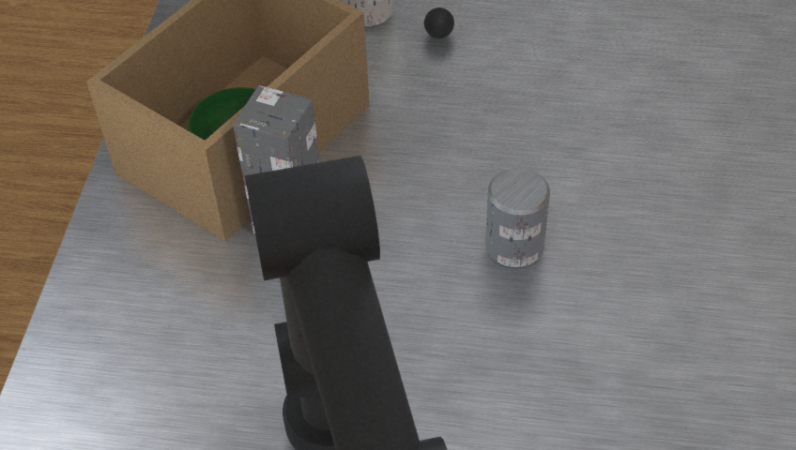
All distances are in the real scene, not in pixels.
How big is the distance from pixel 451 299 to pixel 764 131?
0.51 m

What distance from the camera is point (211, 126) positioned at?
161.7cm

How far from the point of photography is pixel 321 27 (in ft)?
5.22

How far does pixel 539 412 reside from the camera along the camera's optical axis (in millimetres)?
1345

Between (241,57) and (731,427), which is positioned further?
(241,57)

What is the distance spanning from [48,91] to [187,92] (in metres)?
1.11

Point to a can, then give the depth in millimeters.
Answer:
[516, 217], 1396 millimeters

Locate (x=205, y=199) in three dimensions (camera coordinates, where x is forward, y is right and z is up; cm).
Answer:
(147.1, -23.9, 3.2)

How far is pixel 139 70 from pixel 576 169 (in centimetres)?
58.5

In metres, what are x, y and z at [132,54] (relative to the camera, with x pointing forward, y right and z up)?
(1.493, -0.334, 0.214)

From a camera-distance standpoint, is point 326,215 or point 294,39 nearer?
point 326,215

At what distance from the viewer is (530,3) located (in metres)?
1.79

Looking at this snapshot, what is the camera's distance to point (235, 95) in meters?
1.62

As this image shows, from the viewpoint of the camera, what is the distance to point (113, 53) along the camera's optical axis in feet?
8.81

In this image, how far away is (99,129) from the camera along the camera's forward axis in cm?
253.4

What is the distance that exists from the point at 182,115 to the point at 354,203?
0.84 m

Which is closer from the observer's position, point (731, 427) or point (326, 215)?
point (326, 215)

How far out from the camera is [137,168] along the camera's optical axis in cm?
153.8
